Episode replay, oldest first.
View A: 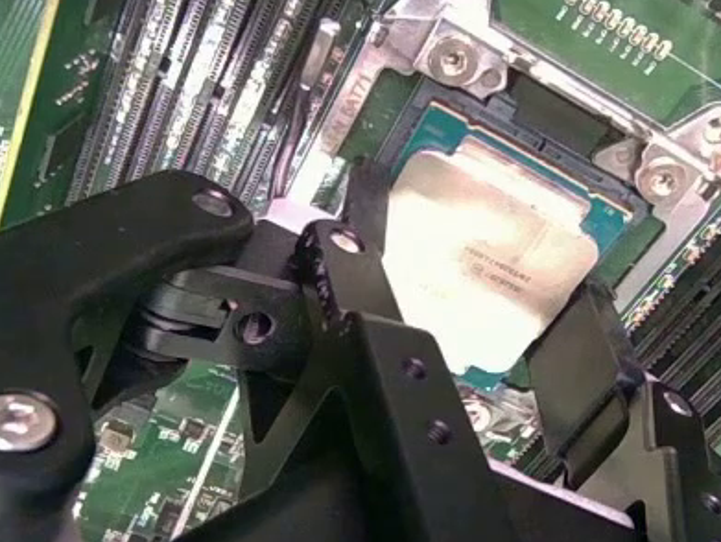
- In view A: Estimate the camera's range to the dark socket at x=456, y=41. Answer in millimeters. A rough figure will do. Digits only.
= 128
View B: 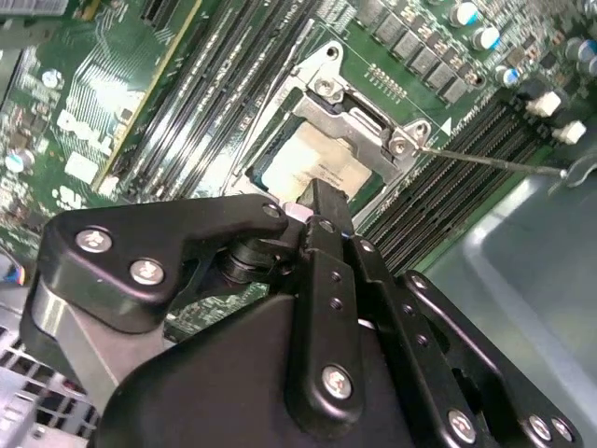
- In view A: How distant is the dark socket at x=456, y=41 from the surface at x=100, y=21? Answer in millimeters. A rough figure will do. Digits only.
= 59
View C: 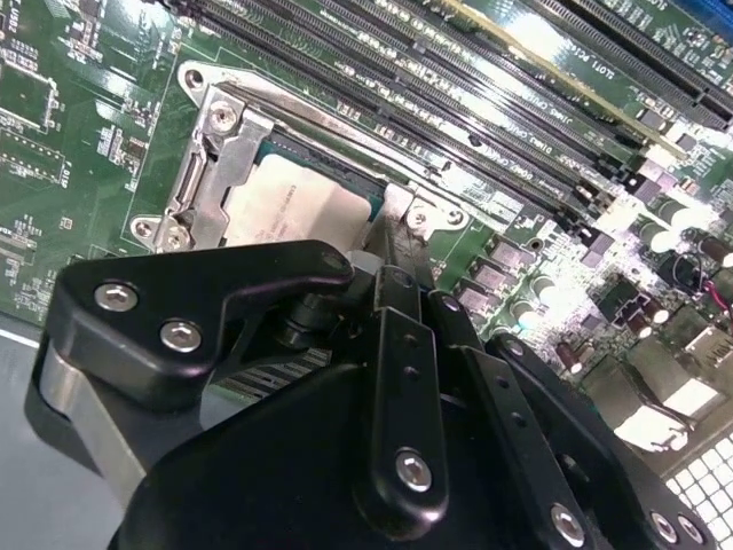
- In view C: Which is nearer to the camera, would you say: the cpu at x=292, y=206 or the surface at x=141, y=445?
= surface at x=141, y=445
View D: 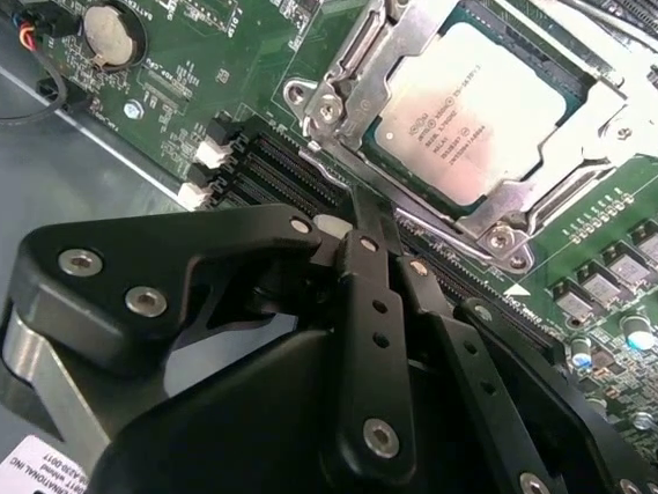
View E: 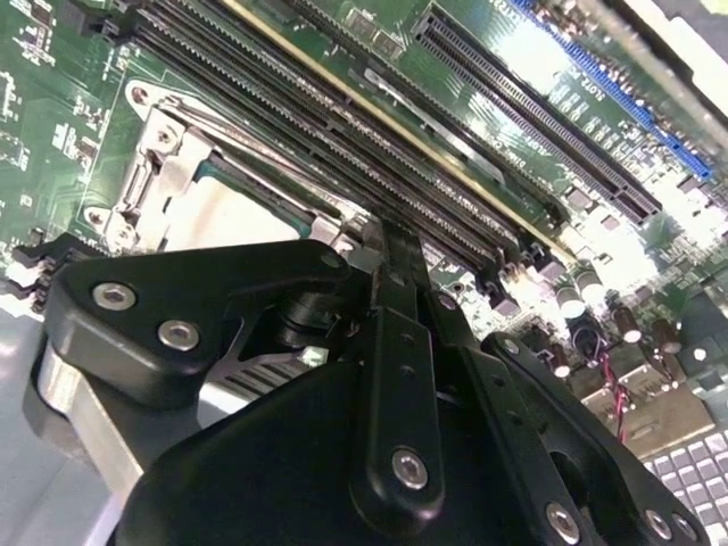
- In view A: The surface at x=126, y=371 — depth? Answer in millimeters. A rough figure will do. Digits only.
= 99
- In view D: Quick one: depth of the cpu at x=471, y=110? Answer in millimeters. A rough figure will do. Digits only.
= 129
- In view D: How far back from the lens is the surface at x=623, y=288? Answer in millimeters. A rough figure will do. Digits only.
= 149
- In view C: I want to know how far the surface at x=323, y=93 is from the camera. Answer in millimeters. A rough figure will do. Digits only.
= 138
